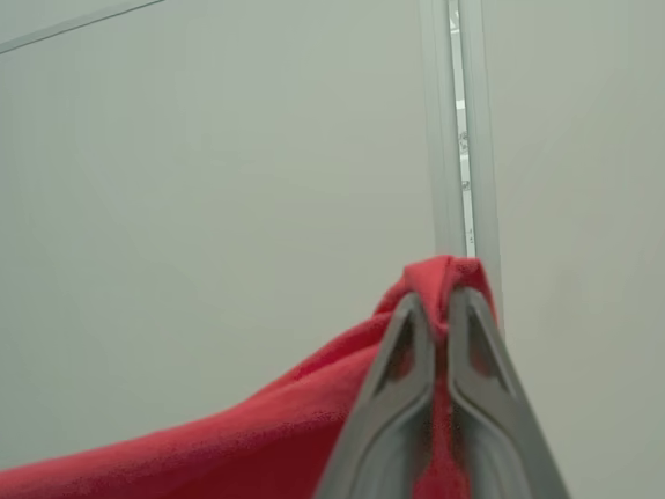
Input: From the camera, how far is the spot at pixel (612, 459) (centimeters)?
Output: 58.9 cm
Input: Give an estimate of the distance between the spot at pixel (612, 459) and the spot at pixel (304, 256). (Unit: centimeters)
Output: 45.2 cm
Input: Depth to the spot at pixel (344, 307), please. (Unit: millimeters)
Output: 749 mm
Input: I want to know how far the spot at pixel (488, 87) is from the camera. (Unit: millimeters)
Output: 667 mm
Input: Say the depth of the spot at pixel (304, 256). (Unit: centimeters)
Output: 77.9 cm
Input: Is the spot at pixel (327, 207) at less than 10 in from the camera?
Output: No
